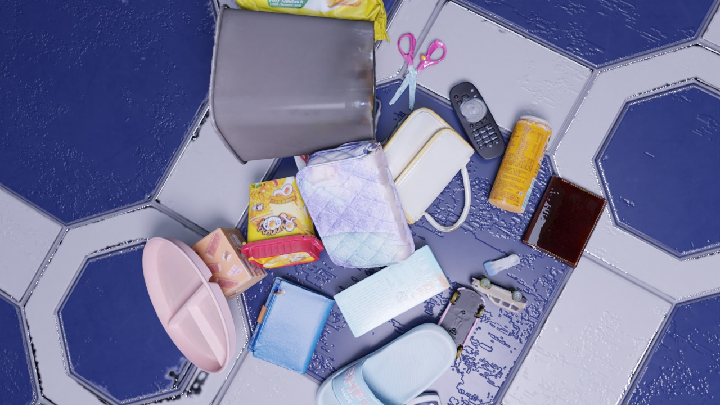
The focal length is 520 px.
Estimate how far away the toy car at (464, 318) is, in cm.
81.2
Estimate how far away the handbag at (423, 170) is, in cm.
82.1
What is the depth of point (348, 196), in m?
0.740
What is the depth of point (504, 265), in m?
0.809
